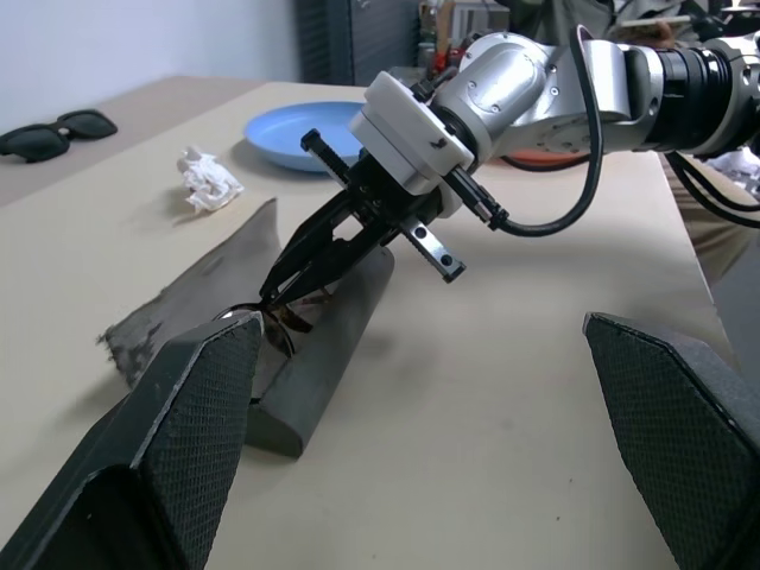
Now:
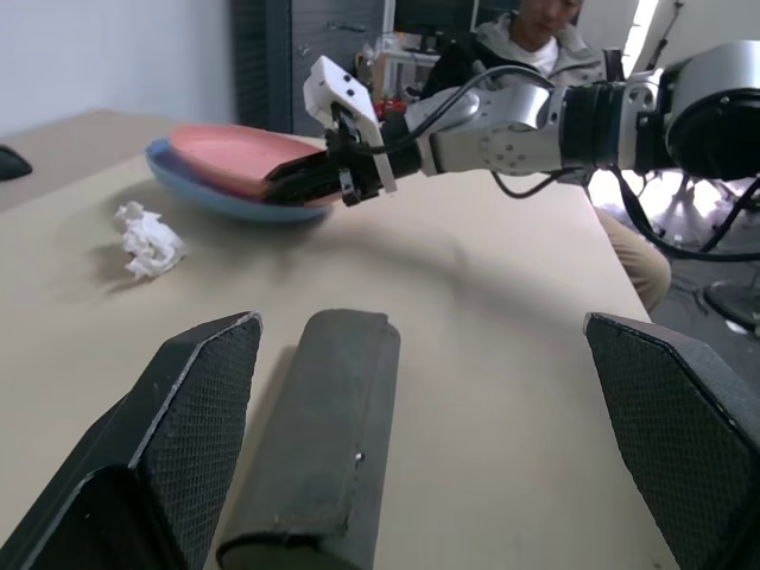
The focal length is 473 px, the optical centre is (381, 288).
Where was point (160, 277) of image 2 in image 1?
[218, 211]
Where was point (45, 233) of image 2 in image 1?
[126, 179]
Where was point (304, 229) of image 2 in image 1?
hidden
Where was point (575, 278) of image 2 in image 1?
[615, 206]
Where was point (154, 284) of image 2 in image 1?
[213, 217]
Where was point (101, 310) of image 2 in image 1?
[168, 238]
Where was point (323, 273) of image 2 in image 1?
hidden
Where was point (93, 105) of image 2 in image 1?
[168, 70]
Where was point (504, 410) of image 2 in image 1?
[515, 317]
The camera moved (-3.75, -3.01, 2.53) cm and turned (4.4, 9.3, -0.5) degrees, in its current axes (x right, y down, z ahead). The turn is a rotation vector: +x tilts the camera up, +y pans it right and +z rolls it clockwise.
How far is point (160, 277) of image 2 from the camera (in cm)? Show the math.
In image 1: (218, 211)
Lens distortion: small
Without the rotation = (218, 211) rotated by (-4.4, -9.3, 0.5) degrees = (129, 242)
Parallax in y = 242 - 277 = -35 px
Pixels from centre = 242 - 288 = -46 px
Depth = (focal length × move down - pixels from centre × move ahead) / parallax = (473 × (-3.01) - (-46) × 2.53) / (-35) = (-1423.73 - (-116.38)) / (-35) = -1307.35 / (-35) = 37.4 cm
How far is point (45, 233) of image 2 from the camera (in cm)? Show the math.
In image 1: (126, 179)
Lens distortion: small
Without the rotation = (126, 179) rotated by (-4.4, -9.3, 0.5) degrees = (23, 204)
Parallax in y = 204 - 233 = -29 px
Pixels from centre = 204 - 288 = -84 px
Depth = (focal length × move down - pixels from centre × move ahead) / parallax = (473 × (-3.01) - (-84) × 2.53) / (-29) = (-1423.73 - (-212.52)) / (-29) = -1211.21 / (-29) = 41.8 cm
